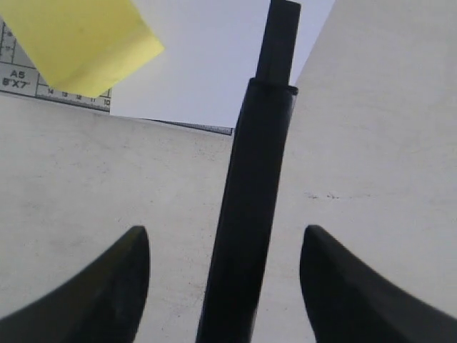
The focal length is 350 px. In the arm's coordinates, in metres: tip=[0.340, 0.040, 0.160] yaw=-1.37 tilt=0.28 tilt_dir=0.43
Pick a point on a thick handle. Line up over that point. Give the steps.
Thick handle: at (253, 201)
Going straight down, the gripper lands at: (225, 250)
Error right in the picture ~ 0.009 m
Error up in the picture ~ 0.021 m
Picture right, in the arm's axes = (cos(yaw), sin(yaw)) = (cos(-1.37), sin(-1.37)) = (0.199, -0.980)
Picture up, in the arm's axes = (-sin(yaw), cos(yaw)) = (0.980, 0.199)
Move = error right * picture right + error up * picture up = 0.009 * (0.199, -0.980) + 0.021 * (0.980, 0.199) = (0.022, -0.005) m
New position = tip + move = (0.340, 0.040) + (0.022, -0.005) = (0.362, 0.035) m
Distance to move = sqrt(0.022**2 + (-0.005)**2) = 0.023 m
Lined up already (within 0.02 m)? 0.023 >= 0.02, so no
